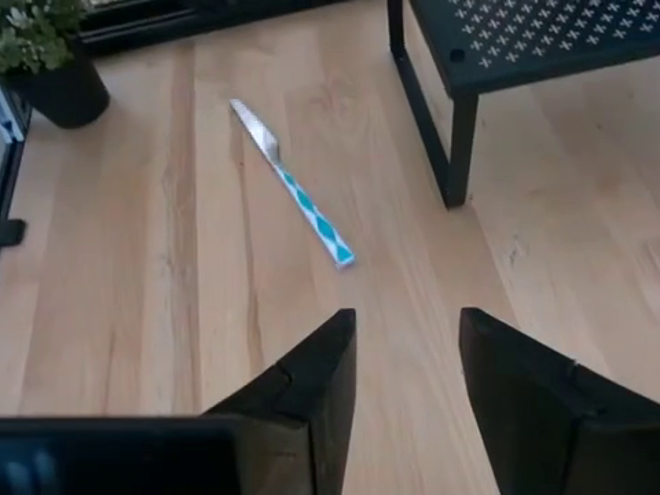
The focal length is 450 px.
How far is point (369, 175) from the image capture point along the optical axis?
395 millimetres

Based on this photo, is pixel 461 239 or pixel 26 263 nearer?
pixel 461 239

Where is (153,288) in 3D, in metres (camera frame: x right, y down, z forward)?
(-0.145, 0.033, 0.377)

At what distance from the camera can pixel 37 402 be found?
1.138 feet

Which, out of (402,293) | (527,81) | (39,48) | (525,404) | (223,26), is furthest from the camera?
(223,26)

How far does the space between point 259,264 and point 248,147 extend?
0.129 meters

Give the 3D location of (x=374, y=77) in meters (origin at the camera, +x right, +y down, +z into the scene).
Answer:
(0.046, -0.174, 0.453)

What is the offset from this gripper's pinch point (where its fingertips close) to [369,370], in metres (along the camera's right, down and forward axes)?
(0.009, 0.068, 0.206)

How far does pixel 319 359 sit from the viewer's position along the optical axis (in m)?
0.076

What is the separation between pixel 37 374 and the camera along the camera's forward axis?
0.358 m

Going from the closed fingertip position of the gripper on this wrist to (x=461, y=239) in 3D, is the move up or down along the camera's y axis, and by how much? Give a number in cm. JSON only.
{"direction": "up", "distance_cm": 2.5}

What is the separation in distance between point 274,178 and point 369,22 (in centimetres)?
22.8

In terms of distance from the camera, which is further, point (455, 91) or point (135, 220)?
point (135, 220)

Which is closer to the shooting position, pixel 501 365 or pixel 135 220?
pixel 501 365

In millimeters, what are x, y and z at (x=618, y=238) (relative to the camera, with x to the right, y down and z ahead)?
(224, -7, 327)

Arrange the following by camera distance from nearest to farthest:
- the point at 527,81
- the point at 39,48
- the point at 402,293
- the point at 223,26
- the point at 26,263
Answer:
the point at 527,81, the point at 402,293, the point at 39,48, the point at 26,263, the point at 223,26

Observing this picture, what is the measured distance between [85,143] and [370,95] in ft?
0.974

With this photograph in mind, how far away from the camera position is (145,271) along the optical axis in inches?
15.22

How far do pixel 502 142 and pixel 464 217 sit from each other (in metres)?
0.088

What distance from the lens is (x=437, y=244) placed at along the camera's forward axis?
35.1 cm

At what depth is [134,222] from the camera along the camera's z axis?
1.358ft

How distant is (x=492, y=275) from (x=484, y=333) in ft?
0.860

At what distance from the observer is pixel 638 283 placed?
308 mm

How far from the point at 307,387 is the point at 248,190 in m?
0.357

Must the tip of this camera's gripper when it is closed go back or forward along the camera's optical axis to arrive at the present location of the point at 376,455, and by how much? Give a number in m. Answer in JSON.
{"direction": "forward", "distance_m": 0.179}

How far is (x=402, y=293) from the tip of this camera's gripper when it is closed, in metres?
0.233

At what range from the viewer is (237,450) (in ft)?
0.116
